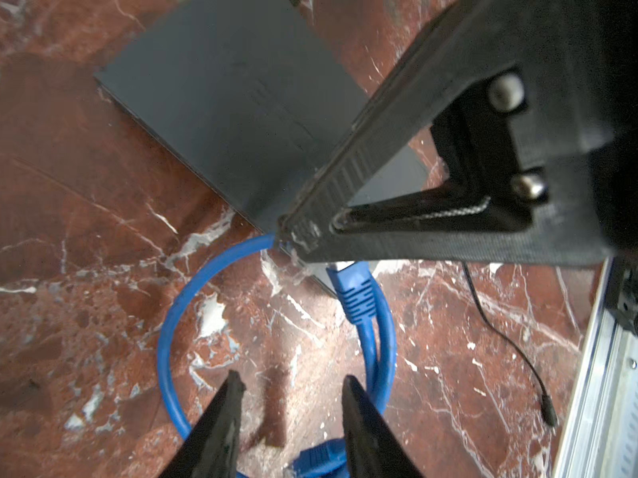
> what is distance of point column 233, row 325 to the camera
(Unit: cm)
14.6 cm.
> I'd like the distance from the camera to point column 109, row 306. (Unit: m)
Around 0.119 m.
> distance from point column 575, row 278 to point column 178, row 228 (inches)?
It comes to 15.1 in.
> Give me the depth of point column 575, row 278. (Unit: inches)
It's 12.1 in away.
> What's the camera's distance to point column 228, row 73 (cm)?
The camera is 12.8 cm from point column 228, row 73.
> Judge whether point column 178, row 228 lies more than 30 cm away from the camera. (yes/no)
No.
